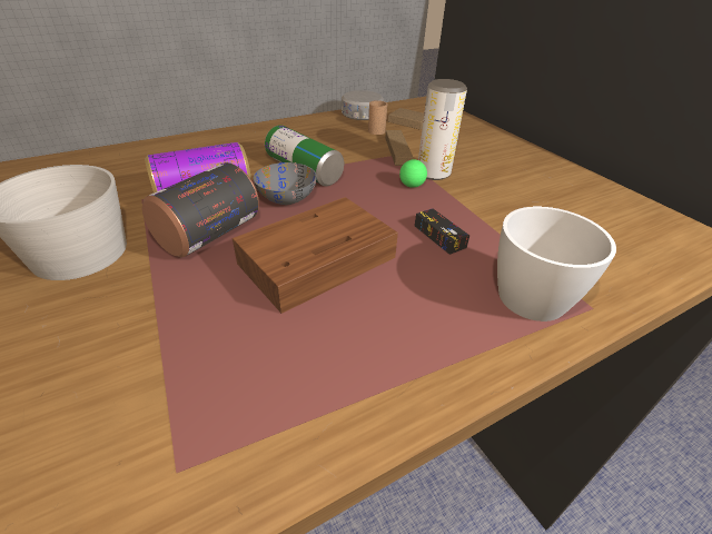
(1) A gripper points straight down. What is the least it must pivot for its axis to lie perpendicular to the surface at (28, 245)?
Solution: 82 degrees
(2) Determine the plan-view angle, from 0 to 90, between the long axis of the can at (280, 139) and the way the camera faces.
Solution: 45 degrees
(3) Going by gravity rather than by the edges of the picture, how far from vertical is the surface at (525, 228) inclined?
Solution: 7 degrees
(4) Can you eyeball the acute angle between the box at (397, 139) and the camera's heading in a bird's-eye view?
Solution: 6 degrees
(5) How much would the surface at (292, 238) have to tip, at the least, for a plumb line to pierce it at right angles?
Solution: 0 degrees
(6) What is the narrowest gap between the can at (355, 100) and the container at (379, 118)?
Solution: 40 mm
